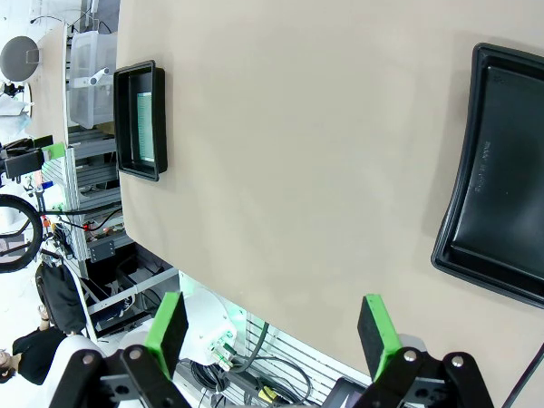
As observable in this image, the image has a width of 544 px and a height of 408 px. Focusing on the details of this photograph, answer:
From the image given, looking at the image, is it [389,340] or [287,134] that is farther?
[287,134]

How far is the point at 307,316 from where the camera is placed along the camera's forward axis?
40.0cm

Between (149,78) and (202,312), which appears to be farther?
(202,312)

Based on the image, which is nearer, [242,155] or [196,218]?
[242,155]

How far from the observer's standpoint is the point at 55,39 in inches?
44.19

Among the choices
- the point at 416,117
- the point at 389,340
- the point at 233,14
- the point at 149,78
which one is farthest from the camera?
the point at 149,78

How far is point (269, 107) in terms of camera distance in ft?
1.176

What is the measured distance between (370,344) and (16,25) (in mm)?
3305

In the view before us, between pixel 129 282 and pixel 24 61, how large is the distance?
1854mm

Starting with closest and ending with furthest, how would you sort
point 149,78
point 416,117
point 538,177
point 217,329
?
point 538,177, point 416,117, point 149,78, point 217,329

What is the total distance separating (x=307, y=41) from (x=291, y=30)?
0.025 metres

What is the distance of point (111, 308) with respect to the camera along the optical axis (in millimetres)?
2020

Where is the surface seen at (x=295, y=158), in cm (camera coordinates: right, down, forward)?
(2.6, -5.1, 35.5)

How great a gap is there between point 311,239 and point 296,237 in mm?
20

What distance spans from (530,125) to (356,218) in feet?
0.640

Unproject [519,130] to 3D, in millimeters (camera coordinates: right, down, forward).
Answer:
(203, -62, 207)

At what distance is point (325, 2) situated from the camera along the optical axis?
0.927 feet

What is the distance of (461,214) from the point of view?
254 millimetres

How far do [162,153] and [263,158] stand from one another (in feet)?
0.637

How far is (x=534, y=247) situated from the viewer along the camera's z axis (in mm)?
216

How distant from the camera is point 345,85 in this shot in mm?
297

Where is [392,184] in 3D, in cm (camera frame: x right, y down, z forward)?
(11.4, -1.9, 29.4)

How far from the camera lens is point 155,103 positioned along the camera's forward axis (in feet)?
1.481
